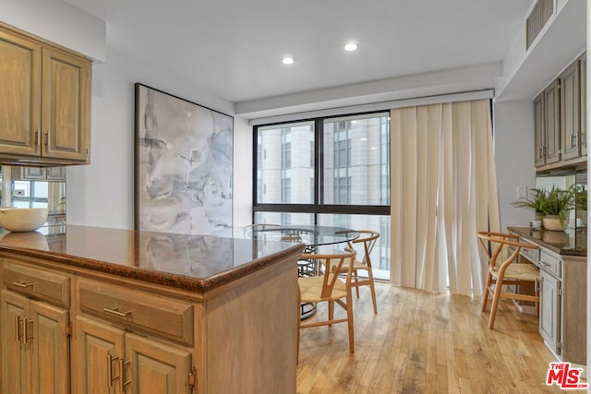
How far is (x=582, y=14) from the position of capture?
6.17 ft

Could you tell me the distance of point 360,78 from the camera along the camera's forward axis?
3715 millimetres

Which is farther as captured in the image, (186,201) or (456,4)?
(186,201)

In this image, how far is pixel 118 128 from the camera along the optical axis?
3080mm

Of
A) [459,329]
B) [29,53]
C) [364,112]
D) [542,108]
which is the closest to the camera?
[29,53]

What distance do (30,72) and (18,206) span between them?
96cm

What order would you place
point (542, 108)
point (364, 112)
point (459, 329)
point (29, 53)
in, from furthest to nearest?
1. point (364, 112)
2. point (542, 108)
3. point (459, 329)
4. point (29, 53)

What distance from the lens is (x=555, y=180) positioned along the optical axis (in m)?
3.42

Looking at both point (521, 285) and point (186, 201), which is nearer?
point (521, 285)

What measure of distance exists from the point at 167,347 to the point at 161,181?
9.07 feet

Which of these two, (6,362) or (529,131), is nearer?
(6,362)

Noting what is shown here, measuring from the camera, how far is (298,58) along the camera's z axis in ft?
10.5

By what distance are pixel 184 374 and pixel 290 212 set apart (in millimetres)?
4022

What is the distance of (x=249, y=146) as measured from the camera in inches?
201

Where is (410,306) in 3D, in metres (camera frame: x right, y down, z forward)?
(1.21, 1.15, 3.38)

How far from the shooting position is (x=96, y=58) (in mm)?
2457

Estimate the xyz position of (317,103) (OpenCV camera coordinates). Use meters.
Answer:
(0.28, -1.21, 4.18)

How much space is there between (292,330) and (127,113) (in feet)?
9.11

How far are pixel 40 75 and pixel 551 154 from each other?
4264mm

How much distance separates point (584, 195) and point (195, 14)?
361cm

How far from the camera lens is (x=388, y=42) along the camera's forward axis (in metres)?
2.85

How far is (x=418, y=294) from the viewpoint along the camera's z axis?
3777mm

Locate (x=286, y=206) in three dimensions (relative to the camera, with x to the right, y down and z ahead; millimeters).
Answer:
(-135, 142, 4949)
